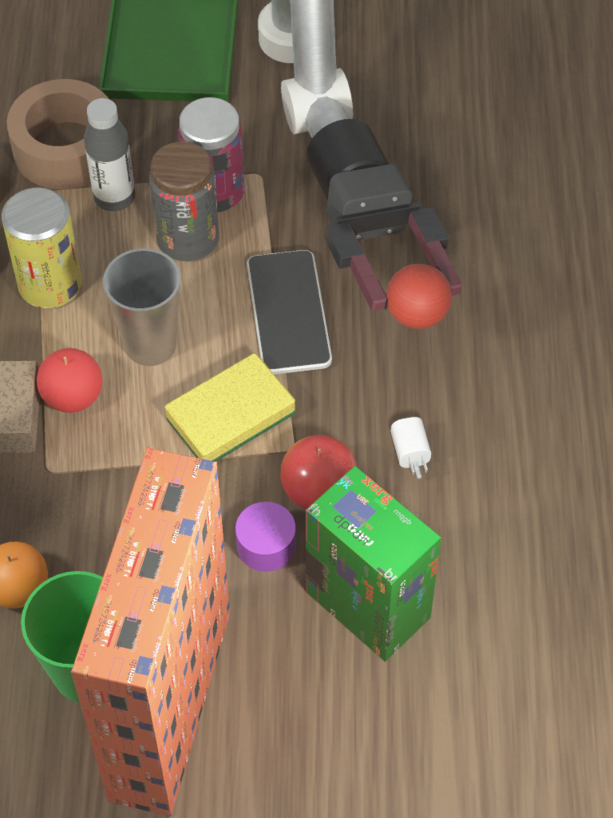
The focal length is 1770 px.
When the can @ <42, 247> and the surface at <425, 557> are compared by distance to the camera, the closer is the surface at <425, 557>.
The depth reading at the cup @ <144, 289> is 1.76 m.
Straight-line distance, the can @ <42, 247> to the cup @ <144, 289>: 0.11 m.
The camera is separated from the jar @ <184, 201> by 1.76 m.
